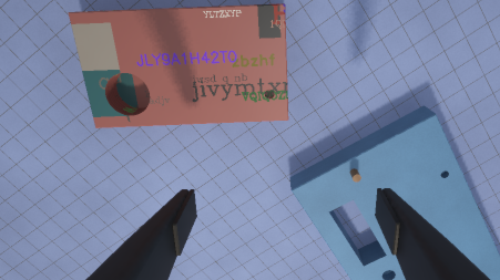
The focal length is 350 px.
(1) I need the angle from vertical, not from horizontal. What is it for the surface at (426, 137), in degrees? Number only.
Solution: 90
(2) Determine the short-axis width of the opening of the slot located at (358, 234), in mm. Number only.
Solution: 16
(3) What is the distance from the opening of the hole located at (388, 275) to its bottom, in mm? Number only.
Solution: 6
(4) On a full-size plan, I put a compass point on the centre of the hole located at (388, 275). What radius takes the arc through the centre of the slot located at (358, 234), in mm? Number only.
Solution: 38
